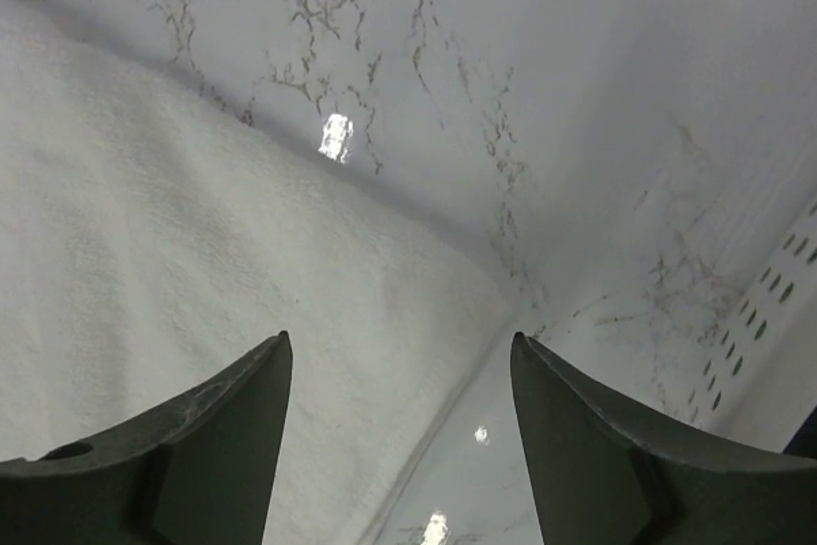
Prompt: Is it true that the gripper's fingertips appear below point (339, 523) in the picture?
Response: nope

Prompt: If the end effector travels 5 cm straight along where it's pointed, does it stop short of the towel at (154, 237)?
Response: yep

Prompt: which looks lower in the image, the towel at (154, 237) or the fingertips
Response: the fingertips

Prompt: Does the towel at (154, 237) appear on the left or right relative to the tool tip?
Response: left

